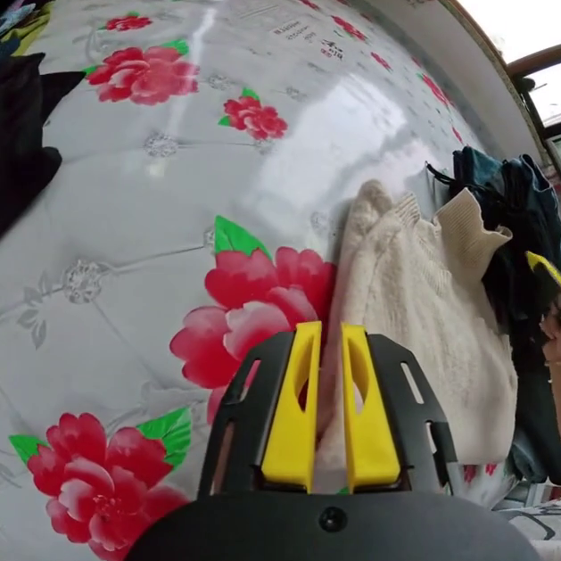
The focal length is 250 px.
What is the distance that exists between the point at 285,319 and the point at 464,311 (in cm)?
31.4

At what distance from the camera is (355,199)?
0.284 m

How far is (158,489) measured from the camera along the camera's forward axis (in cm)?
12.2

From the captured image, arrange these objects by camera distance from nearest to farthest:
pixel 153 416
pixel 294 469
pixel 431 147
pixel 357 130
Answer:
pixel 294 469
pixel 153 416
pixel 357 130
pixel 431 147

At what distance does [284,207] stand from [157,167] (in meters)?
0.116

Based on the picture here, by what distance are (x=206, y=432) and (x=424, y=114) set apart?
815 mm

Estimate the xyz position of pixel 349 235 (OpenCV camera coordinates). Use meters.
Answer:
(0.065, -0.045, 0.237)

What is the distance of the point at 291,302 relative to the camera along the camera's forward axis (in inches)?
8.12

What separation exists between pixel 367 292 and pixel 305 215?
96 millimetres

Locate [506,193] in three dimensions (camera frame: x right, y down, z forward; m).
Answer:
(0.381, -0.179, 0.312)

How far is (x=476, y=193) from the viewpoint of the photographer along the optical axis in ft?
1.072

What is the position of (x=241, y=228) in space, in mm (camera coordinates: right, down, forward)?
(-33, -42, 207)

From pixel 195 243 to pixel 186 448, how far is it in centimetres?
14.3

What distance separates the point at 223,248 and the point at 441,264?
0.308 metres

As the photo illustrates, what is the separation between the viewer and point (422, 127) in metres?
0.495

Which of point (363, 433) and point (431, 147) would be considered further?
point (431, 147)

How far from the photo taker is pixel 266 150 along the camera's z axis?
24.3 cm

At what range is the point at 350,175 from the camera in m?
0.294

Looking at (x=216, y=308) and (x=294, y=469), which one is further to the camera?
(x=216, y=308)

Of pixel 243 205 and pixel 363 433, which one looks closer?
pixel 363 433

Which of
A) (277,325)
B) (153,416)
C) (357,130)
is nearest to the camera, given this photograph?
(153,416)

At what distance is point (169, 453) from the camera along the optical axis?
5.29 inches

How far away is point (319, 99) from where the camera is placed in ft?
1.042
